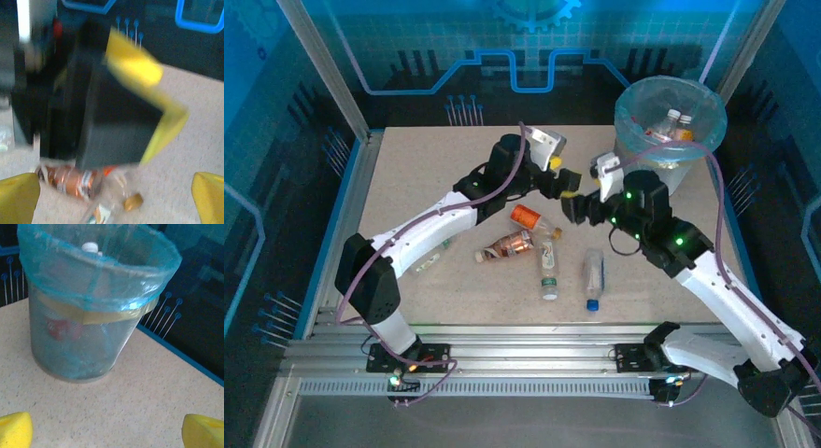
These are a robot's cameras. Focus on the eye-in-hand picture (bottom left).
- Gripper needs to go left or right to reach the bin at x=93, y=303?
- Left.
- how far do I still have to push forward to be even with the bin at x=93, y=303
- 20.9 cm.
